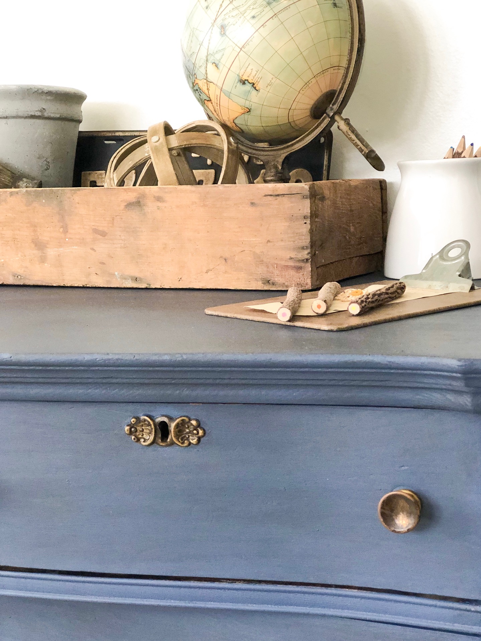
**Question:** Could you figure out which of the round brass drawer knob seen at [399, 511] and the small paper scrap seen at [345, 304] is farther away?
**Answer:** small paper scrap

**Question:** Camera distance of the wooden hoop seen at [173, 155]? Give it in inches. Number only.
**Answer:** 36.8

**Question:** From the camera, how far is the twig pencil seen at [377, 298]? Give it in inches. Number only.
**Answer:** 29.0

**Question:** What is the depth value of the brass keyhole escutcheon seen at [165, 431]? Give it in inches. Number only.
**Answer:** 27.2

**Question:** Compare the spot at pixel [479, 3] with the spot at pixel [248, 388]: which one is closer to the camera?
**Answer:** spot at pixel [248, 388]

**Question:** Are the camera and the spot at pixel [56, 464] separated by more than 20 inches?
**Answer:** Yes

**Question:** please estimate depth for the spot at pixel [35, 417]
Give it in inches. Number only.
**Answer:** 27.8

